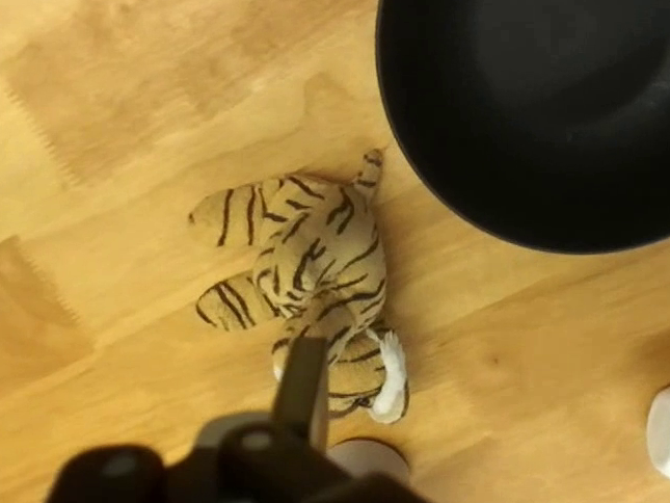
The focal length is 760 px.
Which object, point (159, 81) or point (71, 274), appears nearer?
point (159, 81)

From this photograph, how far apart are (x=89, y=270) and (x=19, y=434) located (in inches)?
5.04

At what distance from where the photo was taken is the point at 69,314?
0.437 m

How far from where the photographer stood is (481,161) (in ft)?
1.130

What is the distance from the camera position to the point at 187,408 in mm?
454

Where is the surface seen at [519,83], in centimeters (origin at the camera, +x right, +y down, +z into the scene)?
(8.7, -7.8, 35.4)

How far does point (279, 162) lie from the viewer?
38.8cm

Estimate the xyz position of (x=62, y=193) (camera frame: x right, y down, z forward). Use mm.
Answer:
(-141, -30, 408)

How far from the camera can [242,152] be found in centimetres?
38.8

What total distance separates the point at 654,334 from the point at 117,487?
0.360 meters

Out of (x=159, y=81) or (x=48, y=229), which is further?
(x=48, y=229)

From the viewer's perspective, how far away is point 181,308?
42.8 cm

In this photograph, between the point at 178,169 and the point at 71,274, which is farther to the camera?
the point at 71,274

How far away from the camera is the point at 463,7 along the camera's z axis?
1.121 ft

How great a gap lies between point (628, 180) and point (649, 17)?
72 mm

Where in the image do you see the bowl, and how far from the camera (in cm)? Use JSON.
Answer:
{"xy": [603, 82], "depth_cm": 34.9}

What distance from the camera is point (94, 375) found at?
452mm

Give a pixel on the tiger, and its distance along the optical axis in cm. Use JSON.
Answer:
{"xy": [322, 254], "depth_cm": 31.8}

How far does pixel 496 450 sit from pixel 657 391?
9.8cm
